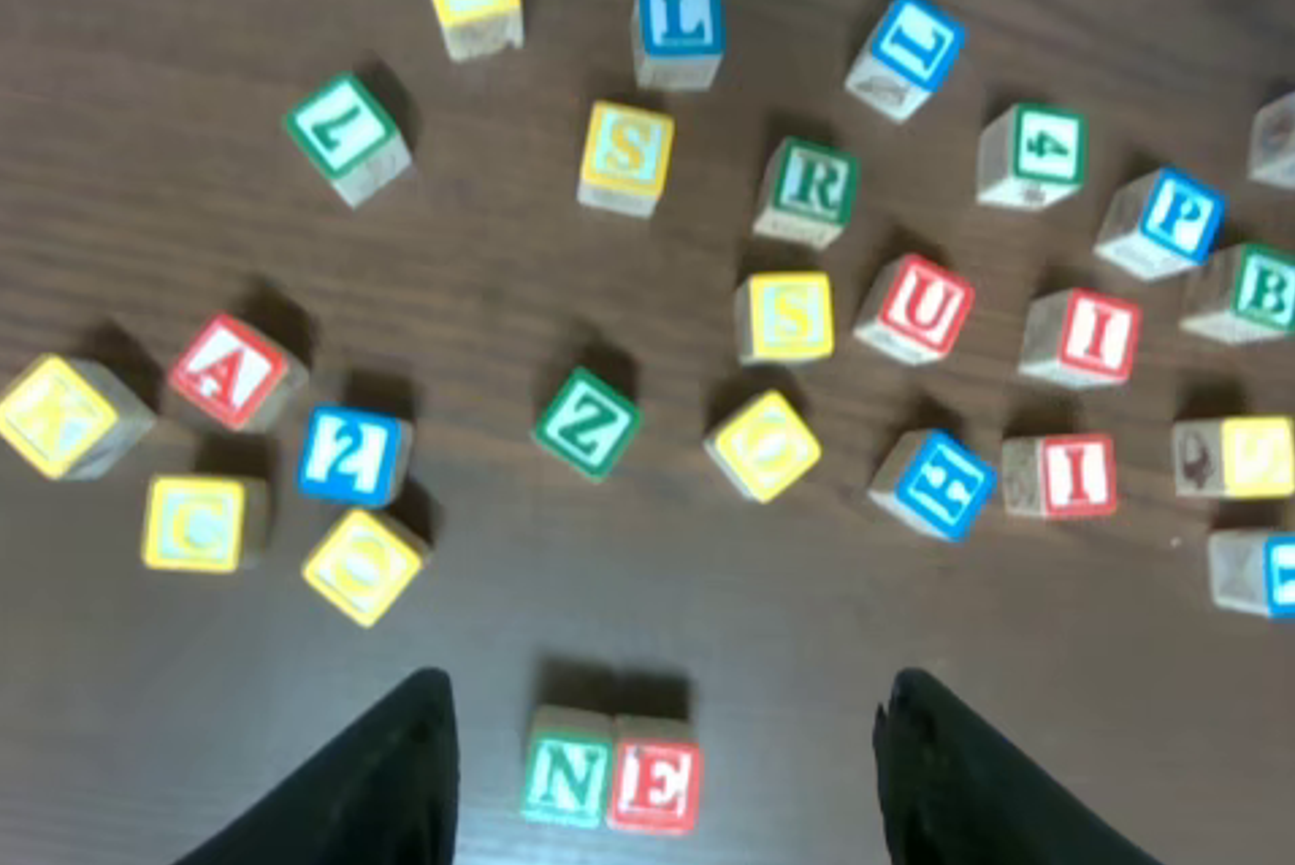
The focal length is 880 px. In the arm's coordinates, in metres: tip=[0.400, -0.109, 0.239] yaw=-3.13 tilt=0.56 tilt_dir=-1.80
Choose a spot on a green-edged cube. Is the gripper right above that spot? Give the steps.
Green-edged cube: at (586, 429)
Where the gripper would land: (565, 548)
Gap right in the image ≈ 0.006 m
Gap up in the image ≈ 0.044 m
Image right, in the arm's axes = (cos(yaw), sin(yaw)) = (cos(-3.13), sin(-3.13)) = (-1.000, -0.012)
Image up, in the arm's axes = (-sin(yaw), cos(yaw)) = (0.012, -1.000)
Move = gap right × image right + gap up × image up = 0.006 × (-1.000, -0.012) + 0.044 × (0.012, -1.000) = (-0.005, -0.044) m
New position = tip + move = (0.400, -0.109) + (-0.005, -0.044) = (0.395, -0.153) m
Length of the move = √((-0.005)² + (-0.044)²) = 0.044 m
Lined up (within 0.02 m)? 0.044 ≥ 0.02, so no
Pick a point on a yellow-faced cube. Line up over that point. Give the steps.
Yellow-faced cube: at (364, 565)
Where the gripper would land: (565, 548)
Gap right in the image ≈ -0.069 m
Gap up in the image ≈ -0.004 m
Image right, in the arm's axes = (cos(yaw), sin(yaw)) = (cos(-3.13), sin(-3.13)) = (-1.000, -0.012)
Image up, in the arm's axes = (-sin(yaw), cos(yaw)) = (0.012, -1.000)
Move = gap right × image right + gap up × image up = -0.069 × (-1.000, -0.012) + (-0.004) × (0.012, -1.000) = (0.069, 0.005) m
New position = tip + move = (0.400, -0.109) + (0.069, 0.005) = (0.469, -0.104) m
Length of the move = √(0.069² + 0.005²) = 0.069 m
Lined up before moving (within 0.02 m)? 0.069 ≥ 0.02, so no
